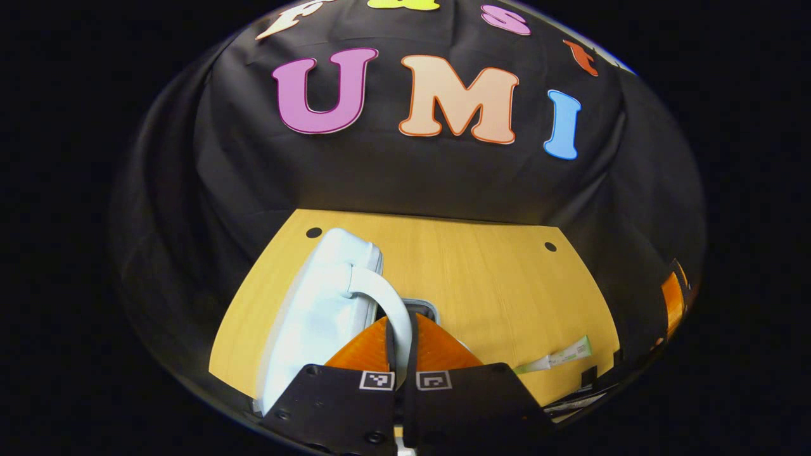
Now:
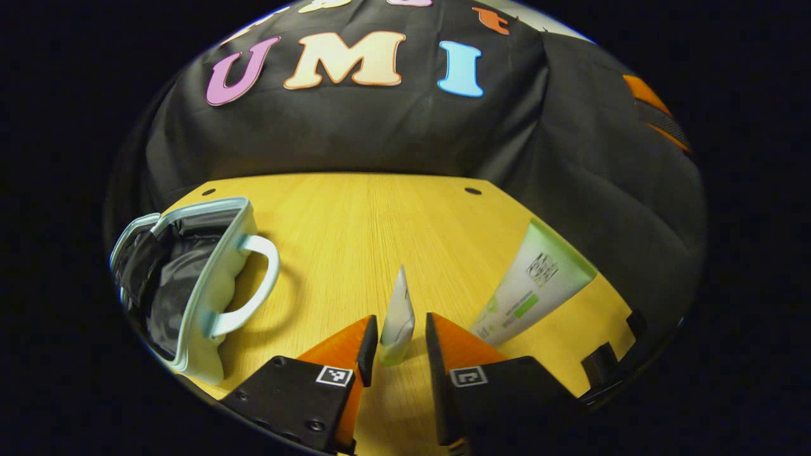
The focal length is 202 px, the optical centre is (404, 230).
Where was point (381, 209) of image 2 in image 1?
[482, 259]
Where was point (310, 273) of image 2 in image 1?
hidden
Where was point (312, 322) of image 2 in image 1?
hidden
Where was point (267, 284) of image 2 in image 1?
hidden
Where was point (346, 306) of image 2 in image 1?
hidden
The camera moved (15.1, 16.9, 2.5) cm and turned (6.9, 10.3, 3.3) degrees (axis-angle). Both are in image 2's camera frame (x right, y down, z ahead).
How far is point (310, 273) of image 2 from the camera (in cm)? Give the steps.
Match in image 1: hidden, so can't triangulate
Estimated depth ~ 24.0 cm
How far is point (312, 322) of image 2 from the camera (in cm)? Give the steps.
Match in image 1: hidden, so can't triangulate
Estimated depth ~ 17.8 cm
